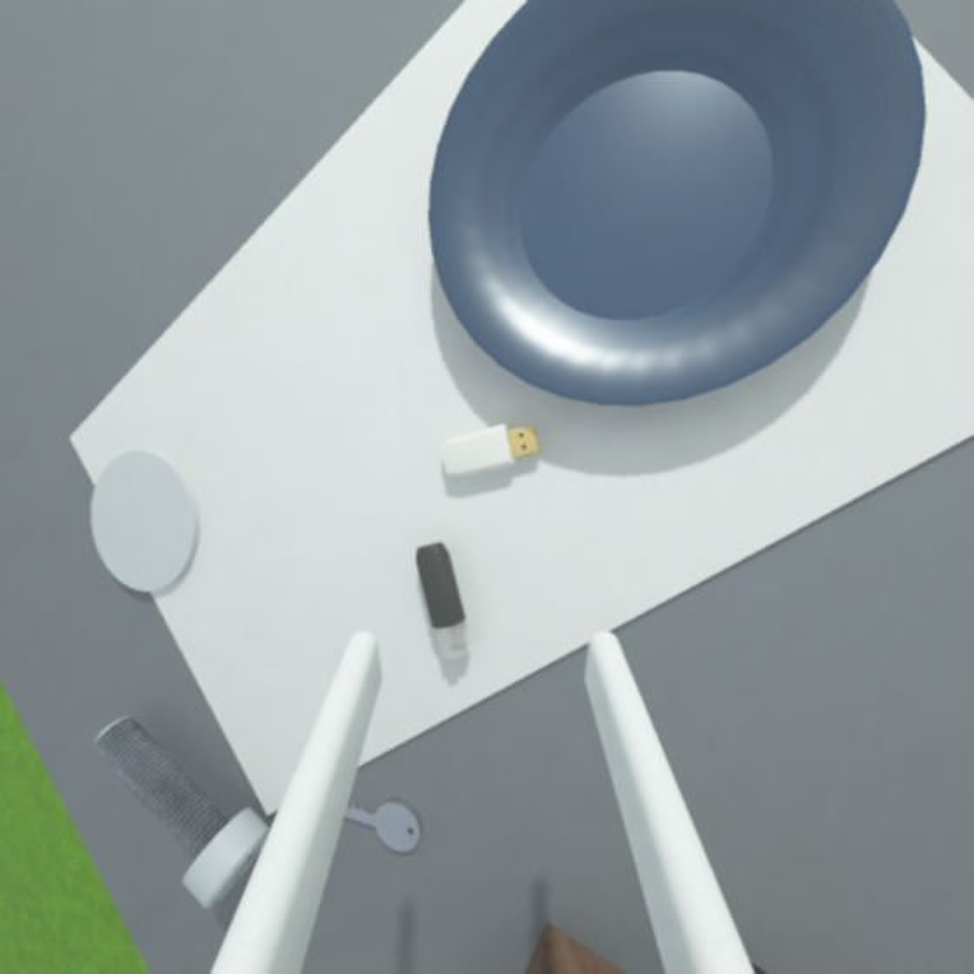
Along the gripper's pointing direction, would the bolt lie beyond a 10cm advance?
No.
The plug — how far ahead of the fingertips along the approach axis?
About 8.0cm.
How should I move — left/right, up/down — so the gripper aims at the bolt?
16.4cm to the left / 17.6cm down.
Find the left/right offset of the coaster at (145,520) relative to the tips of the gripper.
20.3cm to the left.
